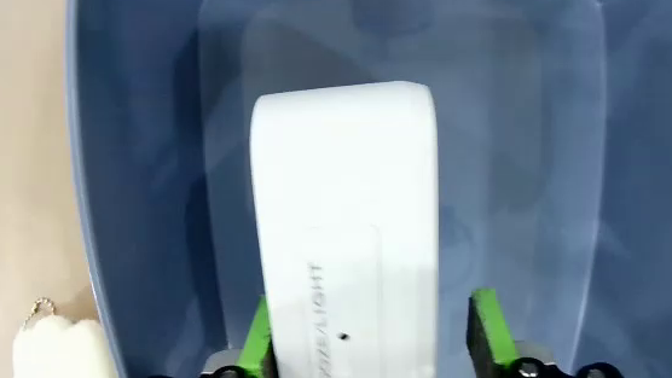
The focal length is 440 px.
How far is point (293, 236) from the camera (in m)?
0.109
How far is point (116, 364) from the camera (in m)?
0.104
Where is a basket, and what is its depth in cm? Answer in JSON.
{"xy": [132, 137], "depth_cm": 11.7}
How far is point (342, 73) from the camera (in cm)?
17.5
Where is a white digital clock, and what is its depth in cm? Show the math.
Position in the image: (345, 259)
Opposite edges: (262, 276), (436, 272)
Apparent size = sqrt((436 - 262)^2 + (276 - 272)^2) = 174 px
True size: about 4.5 cm
Depth = focal length * true size / apparent size = 440 * 4.5 / 174 = 11.4 cm
